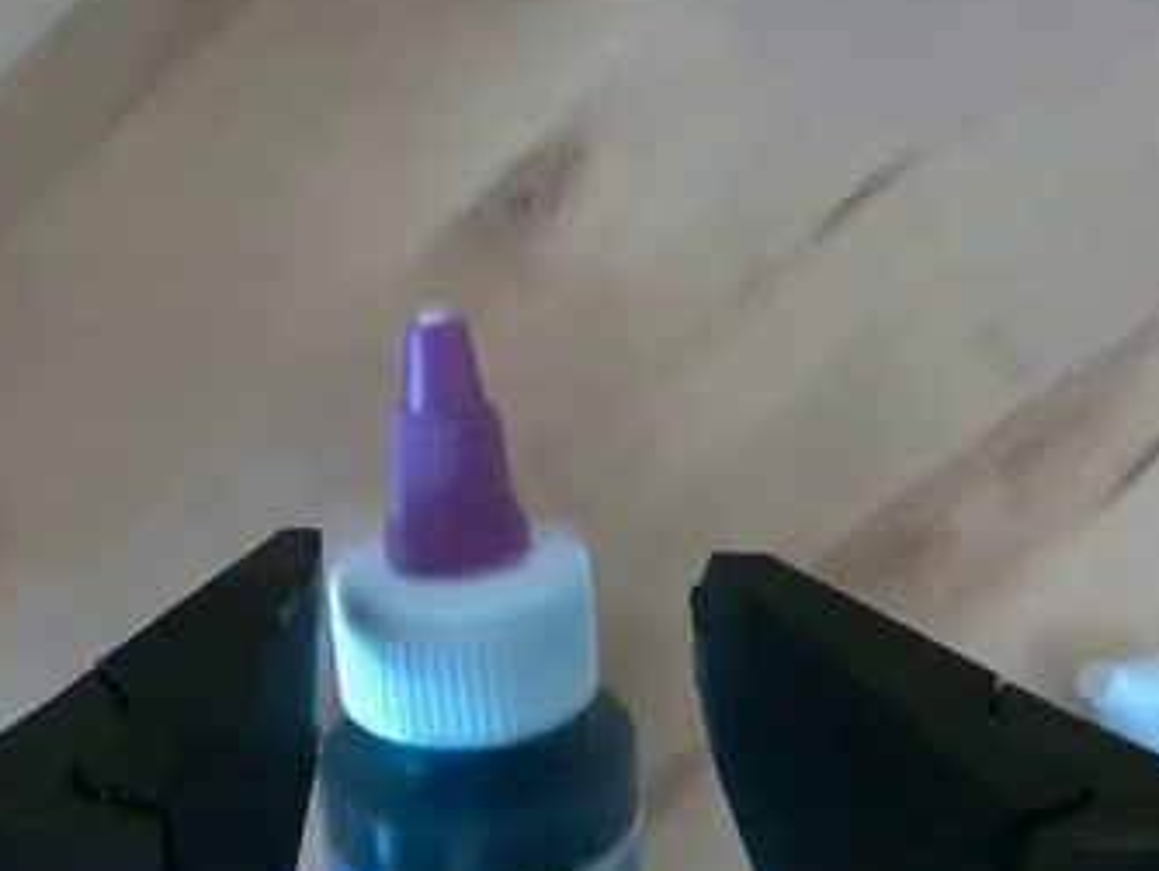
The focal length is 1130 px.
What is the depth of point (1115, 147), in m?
0.137
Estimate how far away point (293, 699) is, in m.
0.087
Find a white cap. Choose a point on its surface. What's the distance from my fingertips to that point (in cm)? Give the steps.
Where the fingertips would meet: at (520, 586), depth: about 11.0 cm
White cap: at (463, 650), depth: about 10.0 cm
Forward = object depth - fingertip depth = 10.0 - 11.0 = -1.0 cm
Right of the fingertips: about -0.6 cm
Down from the fingertips: about 0.4 cm
Total distance = sqrt(forward^2 + right^2 + down^2) = sqrt((-1.0)^2 + (-0.6)^2 + 0.4^2) = 1.2 cm
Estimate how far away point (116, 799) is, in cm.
5.9
